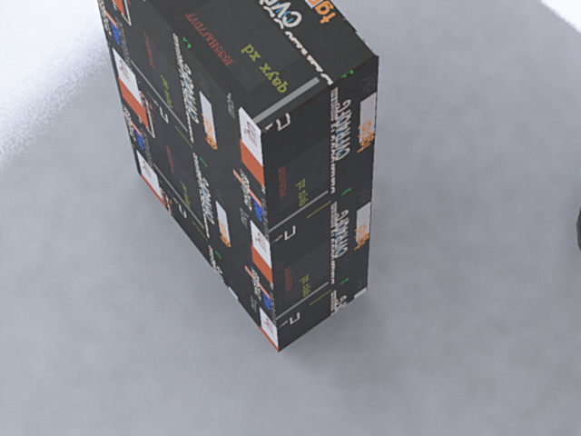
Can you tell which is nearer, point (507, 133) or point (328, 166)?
point (328, 166)

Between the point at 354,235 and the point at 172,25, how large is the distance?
12.1 centimetres

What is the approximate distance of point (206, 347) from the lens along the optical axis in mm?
598

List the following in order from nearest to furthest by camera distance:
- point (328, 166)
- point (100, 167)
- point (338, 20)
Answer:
point (338, 20), point (328, 166), point (100, 167)

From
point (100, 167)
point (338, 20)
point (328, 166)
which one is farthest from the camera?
point (100, 167)

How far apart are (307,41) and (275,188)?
1.80 inches

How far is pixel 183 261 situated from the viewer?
0.61m

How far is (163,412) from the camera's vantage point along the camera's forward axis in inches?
23.20

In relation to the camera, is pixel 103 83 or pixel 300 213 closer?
pixel 300 213

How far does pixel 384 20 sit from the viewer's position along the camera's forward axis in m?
0.65

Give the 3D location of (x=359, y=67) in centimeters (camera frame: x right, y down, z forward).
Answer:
(1.8, -3.9, 45.0)

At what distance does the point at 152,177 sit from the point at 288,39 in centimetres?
16.2

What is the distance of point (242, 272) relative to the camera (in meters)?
0.57

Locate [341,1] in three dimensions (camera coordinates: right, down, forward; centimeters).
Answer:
(1.9, -8.1, 65.2)

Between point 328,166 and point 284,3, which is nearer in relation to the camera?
point 284,3

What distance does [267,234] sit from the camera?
50.3 cm

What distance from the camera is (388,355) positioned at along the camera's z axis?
1.955ft

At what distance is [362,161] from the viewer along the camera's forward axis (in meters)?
0.50

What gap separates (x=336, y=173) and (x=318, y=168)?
0.044ft

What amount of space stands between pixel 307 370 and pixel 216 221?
71 millimetres

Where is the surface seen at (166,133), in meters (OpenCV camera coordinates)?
(-0.038, -0.026, 0.542)

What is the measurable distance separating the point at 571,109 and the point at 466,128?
3.9cm

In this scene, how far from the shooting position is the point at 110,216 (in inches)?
24.36
